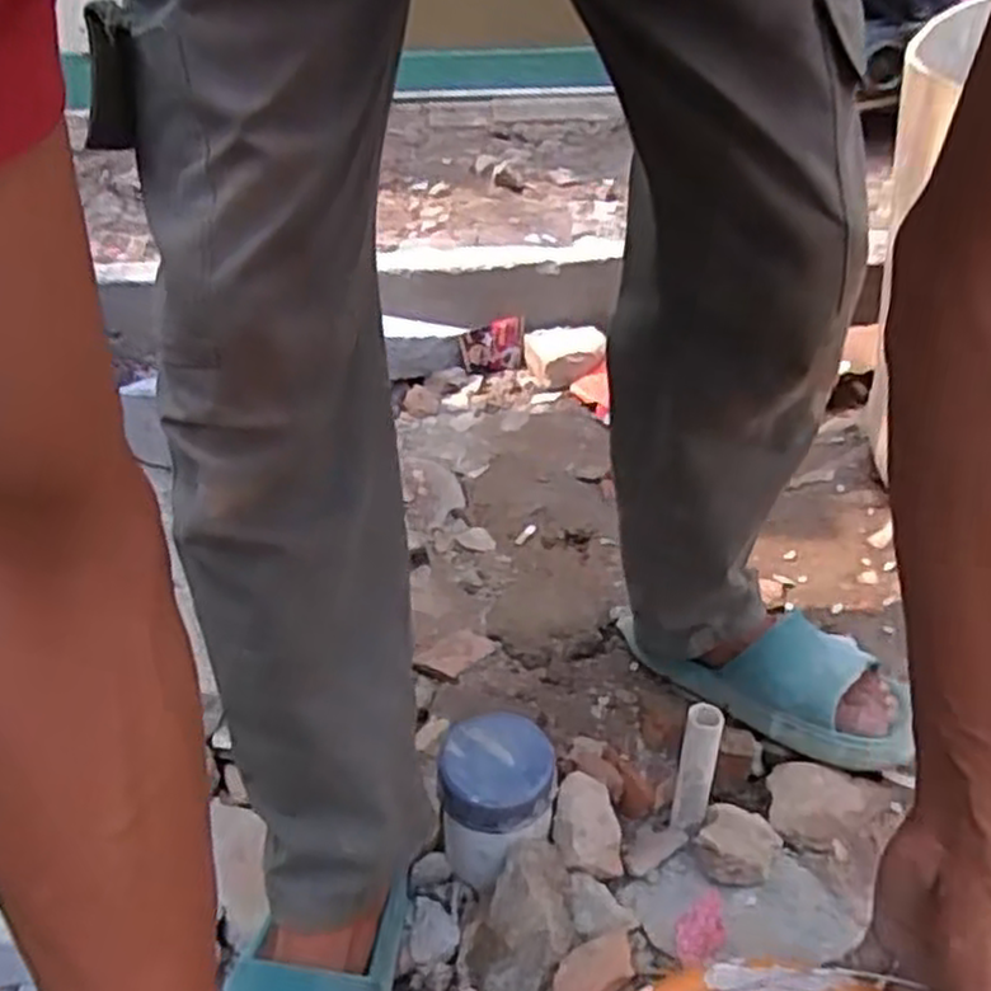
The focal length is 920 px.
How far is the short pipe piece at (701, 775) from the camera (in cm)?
73.2
